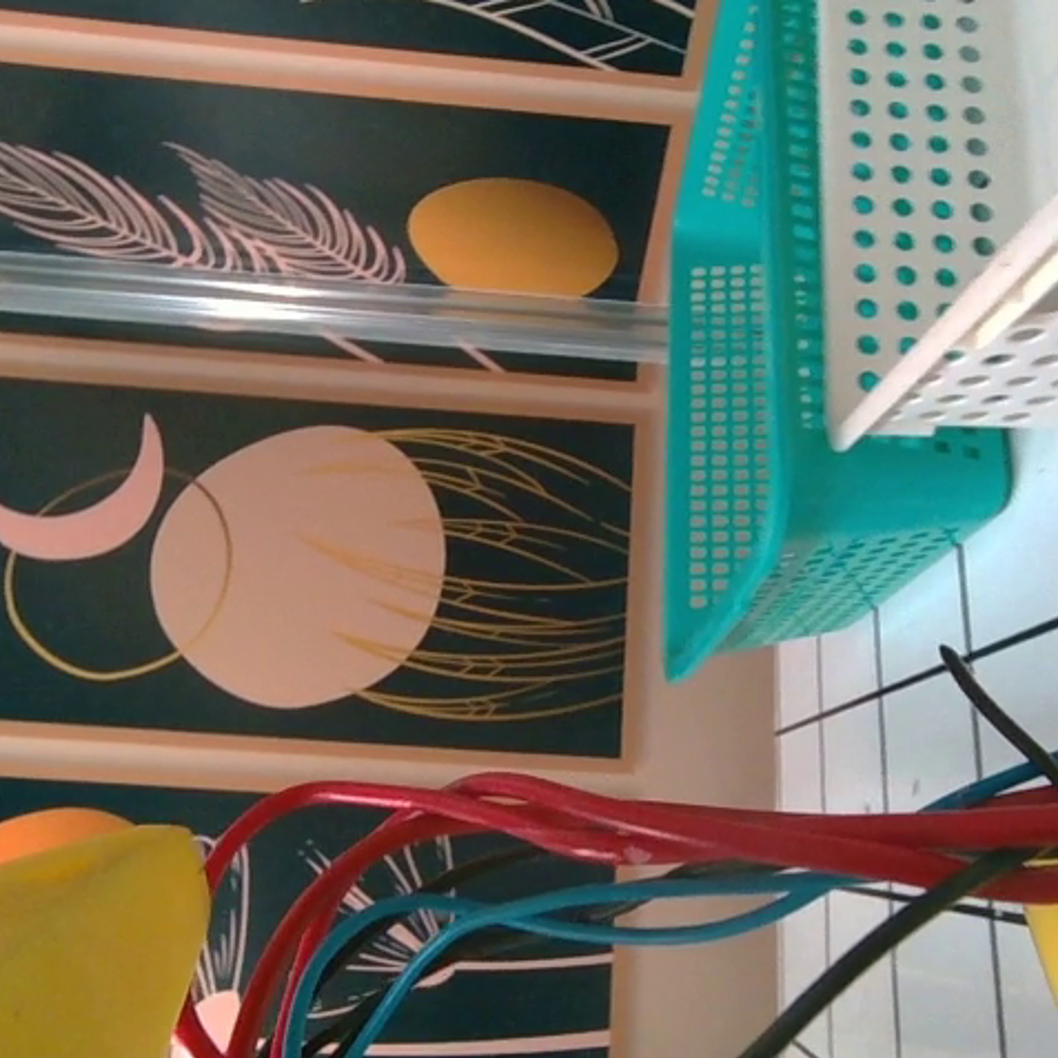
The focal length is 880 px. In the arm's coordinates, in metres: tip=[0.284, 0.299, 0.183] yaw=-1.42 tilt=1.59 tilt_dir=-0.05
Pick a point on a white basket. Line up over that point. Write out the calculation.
White basket: pixel (979, 309)
Spot straight below the gripper: (921, 887)
Offset right in the image ≈ 0.064 m
Offset up in the image ≈ 0.136 m
Image right, in the arm's axes = (cos(yaw), sin(yaw)) = (cos(-1.42), sin(-1.42)) = (0.150, -0.989)
Image up, in the arm's axes = (-sin(yaw), cos(yaw)) = (0.989, 0.150)
Move = offset right × image right + offset up × image up = 0.064 × (0.150, -0.989) + 0.136 × (0.989, 0.150) = (0.144, -0.043) m
Target = tip + move = (0.284, 0.299) + (0.144, -0.043) = (0.428, 0.256) m
Length of the move = √(0.144² + (-0.043)²) = 0.150 m
Lined up before moving (within 0.02 m)? 0.150 ≥ 0.02, so no
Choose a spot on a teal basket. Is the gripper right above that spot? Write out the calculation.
Teal basket: pixel (790, 533)
Spot straight below the gripper: (921, 887)
Offset right in the image ≈ -0.015 m
Offset up in the image ≈ 0.219 m
Image right, in the arm's axes = (cos(yaw), sin(yaw)) = (cos(-1.42), sin(-1.42)) = (0.150, -0.989)
Image up, in the arm's axes = (-sin(yaw), cos(yaw)) = (0.989, 0.150)
Move = offset right × image right + offset up × image up = -0.015 × (0.150, -0.989) + 0.219 × (0.989, 0.150) = (0.214, 0.048) m
Target = tip + move = (0.284, 0.299) + (0.214, 0.048) = (0.498, 0.347) m
Length of the move = √(0.214² + 0.048²) = 0.219 m
Lined up (within 0.02 m)? 0.219 ≥ 0.02, so no
